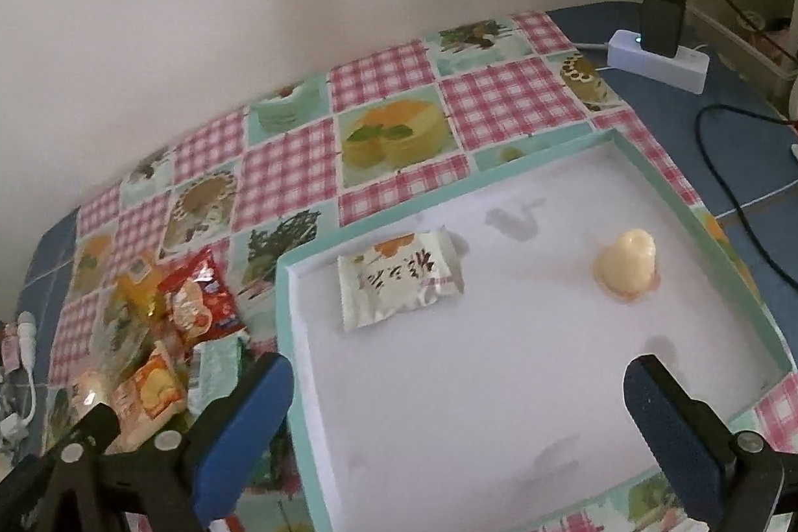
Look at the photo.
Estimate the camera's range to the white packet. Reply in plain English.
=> The white packet lies at roughly 262 millimeters from the camera.
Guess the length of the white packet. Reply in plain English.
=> Tip to tip, the white packet measures about 88 millimeters.
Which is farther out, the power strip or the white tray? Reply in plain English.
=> Given the power strip and the white tray, the farther one from the lens is the power strip.
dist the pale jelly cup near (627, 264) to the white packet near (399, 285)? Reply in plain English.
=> Straight-line distance, the pale jelly cup to the white packet: 147 millimeters.
